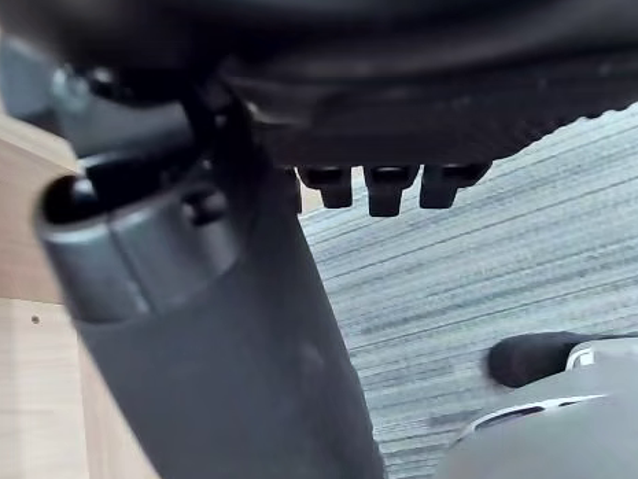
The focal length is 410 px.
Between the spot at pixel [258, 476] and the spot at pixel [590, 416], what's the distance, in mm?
88 mm
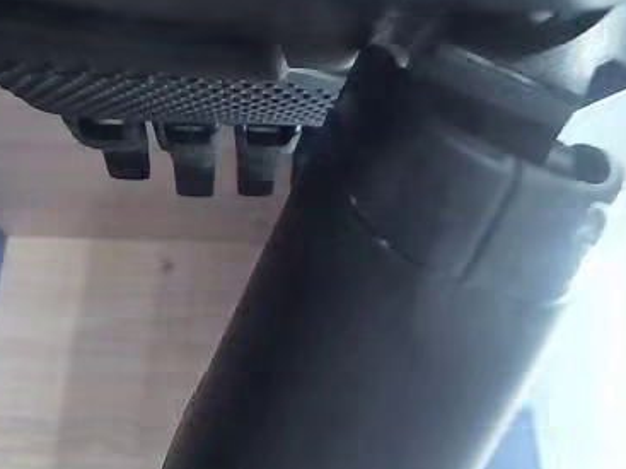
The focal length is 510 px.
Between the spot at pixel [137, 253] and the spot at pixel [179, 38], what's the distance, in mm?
569 mm
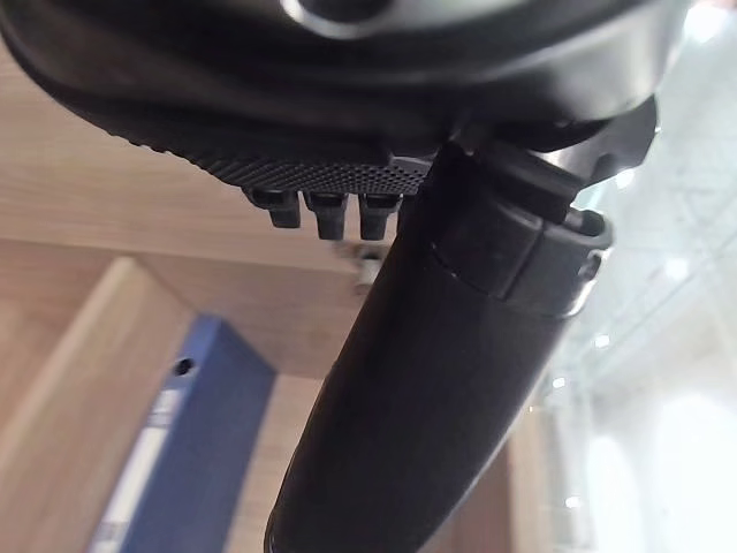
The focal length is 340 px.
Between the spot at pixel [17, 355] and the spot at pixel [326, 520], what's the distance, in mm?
803 mm
